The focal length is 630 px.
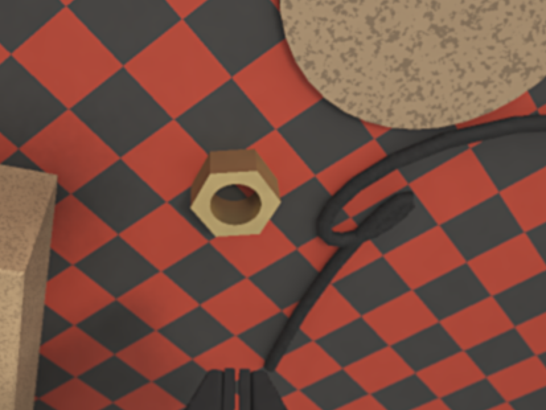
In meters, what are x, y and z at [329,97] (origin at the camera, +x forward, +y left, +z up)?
(0.197, -0.017, 0.033)

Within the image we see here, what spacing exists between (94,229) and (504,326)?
173 mm

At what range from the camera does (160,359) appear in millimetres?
270

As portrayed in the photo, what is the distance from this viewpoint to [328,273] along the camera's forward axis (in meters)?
0.240

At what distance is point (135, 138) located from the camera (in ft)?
0.669

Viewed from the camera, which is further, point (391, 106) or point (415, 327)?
point (415, 327)

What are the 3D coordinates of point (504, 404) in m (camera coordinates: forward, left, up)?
(0.307, -0.108, -0.093)

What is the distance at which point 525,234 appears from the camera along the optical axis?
243 millimetres

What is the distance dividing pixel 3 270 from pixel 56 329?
0.092 metres

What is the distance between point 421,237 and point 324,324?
0.184 feet

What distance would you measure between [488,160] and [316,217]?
6.2cm

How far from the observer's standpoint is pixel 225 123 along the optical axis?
0.204 m

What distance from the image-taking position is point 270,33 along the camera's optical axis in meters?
0.187

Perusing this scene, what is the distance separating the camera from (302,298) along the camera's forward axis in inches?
9.88

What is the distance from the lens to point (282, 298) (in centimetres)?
25.3

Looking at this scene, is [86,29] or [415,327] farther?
[415,327]
